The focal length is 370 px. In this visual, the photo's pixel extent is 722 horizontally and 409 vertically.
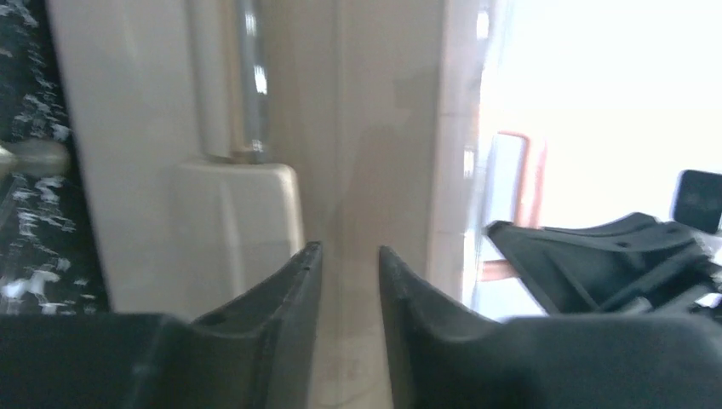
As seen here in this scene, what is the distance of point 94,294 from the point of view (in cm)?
21.8

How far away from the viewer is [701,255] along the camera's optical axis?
0.739 ft

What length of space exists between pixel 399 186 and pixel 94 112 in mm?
157

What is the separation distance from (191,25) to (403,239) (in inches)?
5.98

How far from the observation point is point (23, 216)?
6.99 inches

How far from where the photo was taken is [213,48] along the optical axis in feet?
0.530

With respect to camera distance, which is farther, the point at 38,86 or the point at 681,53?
the point at 681,53

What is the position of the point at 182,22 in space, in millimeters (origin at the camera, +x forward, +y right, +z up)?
(159, -75, 81)

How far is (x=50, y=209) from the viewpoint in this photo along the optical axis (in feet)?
0.622

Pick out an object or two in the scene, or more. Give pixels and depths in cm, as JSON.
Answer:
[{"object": "beige latch", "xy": [243, 213], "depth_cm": 17.5}]

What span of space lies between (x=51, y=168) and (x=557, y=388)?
0.217m

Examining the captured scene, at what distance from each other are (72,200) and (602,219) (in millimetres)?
744

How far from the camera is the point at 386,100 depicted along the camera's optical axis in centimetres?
19.4

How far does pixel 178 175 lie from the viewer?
0.581ft

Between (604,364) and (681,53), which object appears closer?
(604,364)

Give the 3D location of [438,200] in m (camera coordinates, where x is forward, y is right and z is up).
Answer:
(0.208, 0.047, 0.004)

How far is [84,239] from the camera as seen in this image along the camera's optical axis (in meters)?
0.209

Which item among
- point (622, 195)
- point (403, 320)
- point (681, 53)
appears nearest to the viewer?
point (403, 320)
